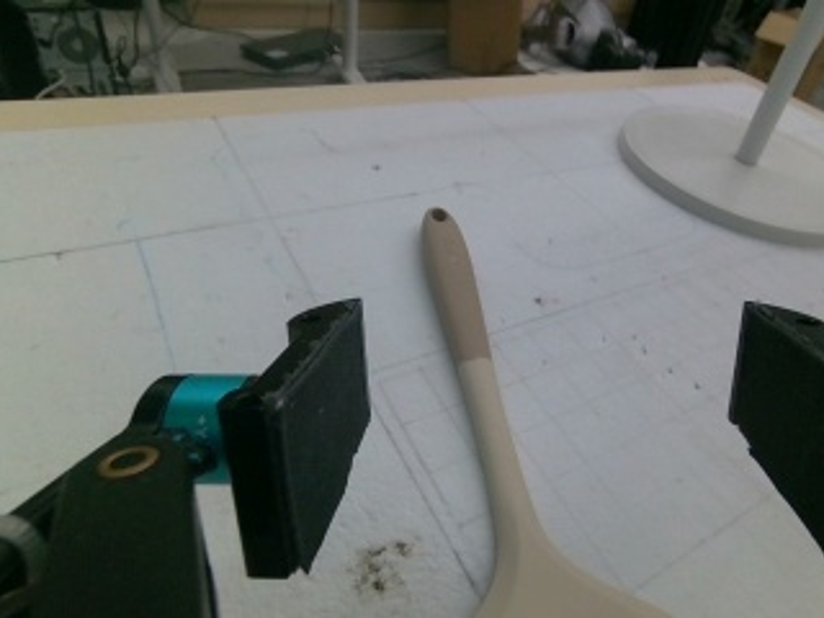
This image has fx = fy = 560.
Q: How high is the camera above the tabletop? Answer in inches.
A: around 7.4 inches
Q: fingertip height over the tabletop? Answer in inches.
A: around 4.4 inches
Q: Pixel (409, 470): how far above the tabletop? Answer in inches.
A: around 0.0 inches
